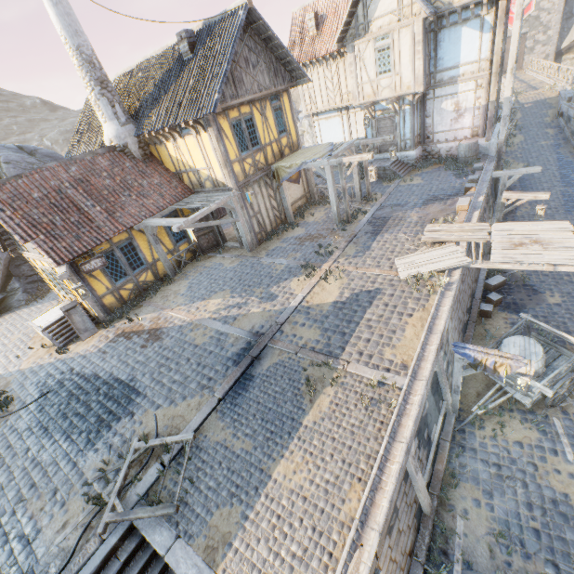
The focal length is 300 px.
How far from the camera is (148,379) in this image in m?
8.76

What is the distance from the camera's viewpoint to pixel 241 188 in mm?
13025

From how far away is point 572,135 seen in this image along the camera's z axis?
19.7 m

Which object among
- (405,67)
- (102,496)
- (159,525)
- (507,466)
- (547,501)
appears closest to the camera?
(159,525)

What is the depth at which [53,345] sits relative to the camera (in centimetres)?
1173

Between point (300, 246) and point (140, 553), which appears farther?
point (300, 246)

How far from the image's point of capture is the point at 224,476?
5.96 meters

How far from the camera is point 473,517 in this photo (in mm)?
7048

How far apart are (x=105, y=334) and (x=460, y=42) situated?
69.3ft

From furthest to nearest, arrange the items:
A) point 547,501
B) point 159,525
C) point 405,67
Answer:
point 405,67, point 547,501, point 159,525

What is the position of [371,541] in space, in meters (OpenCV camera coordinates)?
(1.27, 3.86, 4.56)

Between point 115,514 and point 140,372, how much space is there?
3991 mm

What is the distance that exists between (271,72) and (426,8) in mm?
7579

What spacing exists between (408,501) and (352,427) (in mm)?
1993

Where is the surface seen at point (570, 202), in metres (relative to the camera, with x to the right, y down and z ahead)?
(15.38, -4.61, 16.21)

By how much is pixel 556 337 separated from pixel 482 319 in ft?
7.12

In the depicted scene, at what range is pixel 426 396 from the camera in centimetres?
663

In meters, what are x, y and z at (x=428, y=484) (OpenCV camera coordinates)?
(3.47, 4.83, 7.35)

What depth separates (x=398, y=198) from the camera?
590 inches

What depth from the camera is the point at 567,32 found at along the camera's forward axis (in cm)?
3539

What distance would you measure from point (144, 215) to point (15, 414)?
8.07m

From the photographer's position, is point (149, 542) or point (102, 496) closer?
point (149, 542)

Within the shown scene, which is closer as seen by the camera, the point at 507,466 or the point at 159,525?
the point at 159,525
